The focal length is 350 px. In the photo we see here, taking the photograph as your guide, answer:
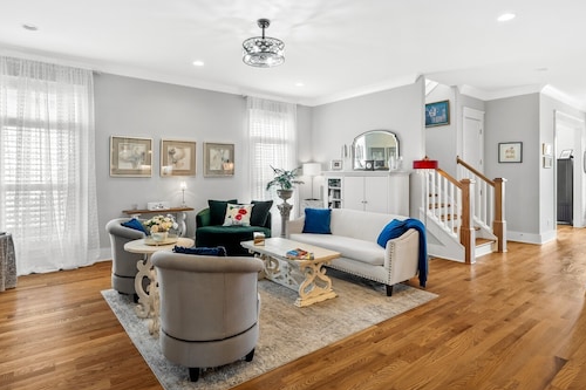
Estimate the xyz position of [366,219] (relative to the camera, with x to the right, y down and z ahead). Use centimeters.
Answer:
(99, 33, 487)

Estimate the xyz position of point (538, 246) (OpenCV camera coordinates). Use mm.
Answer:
(4325, 894, 6455)

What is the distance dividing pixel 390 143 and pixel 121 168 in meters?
4.45

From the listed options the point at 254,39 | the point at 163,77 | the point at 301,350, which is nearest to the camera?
the point at 301,350

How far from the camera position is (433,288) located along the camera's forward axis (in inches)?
165

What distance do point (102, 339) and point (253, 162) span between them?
169 inches

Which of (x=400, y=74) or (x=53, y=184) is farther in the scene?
(x=400, y=74)

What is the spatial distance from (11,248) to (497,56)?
6551mm

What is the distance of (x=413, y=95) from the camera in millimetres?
5768

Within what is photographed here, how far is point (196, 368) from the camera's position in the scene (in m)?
2.28

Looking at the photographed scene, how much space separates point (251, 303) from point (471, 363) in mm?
1608

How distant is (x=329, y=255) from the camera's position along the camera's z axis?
375cm

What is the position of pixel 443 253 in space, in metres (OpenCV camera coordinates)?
(2.33, 0.90, 5.64)

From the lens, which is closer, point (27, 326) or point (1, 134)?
point (27, 326)

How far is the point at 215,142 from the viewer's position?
20.4ft

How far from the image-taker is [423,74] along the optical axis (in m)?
5.60

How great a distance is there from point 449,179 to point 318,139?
2.92 m

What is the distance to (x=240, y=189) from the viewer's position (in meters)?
6.58

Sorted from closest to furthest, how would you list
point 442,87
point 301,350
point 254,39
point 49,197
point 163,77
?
1. point 301,350
2. point 254,39
3. point 49,197
4. point 163,77
5. point 442,87

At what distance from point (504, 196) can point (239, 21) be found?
5.63m

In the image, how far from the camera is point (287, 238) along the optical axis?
16.5ft

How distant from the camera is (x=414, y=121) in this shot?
579 centimetres

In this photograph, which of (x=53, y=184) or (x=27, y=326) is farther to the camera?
(x=53, y=184)
